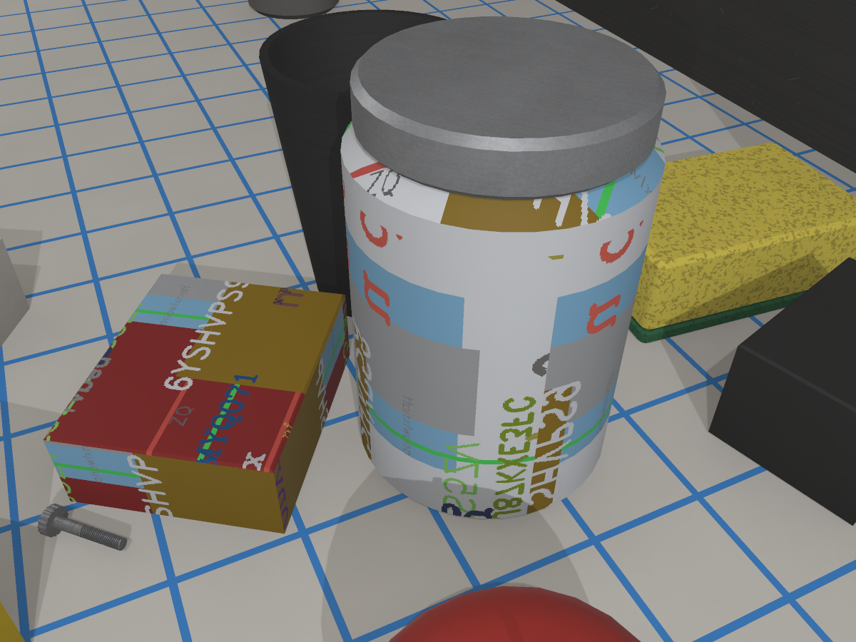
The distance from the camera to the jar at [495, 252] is 181 millimeters.
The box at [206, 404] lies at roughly 246 millimeters from the camera.
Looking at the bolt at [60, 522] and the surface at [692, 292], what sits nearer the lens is the bolt at [60, 522].
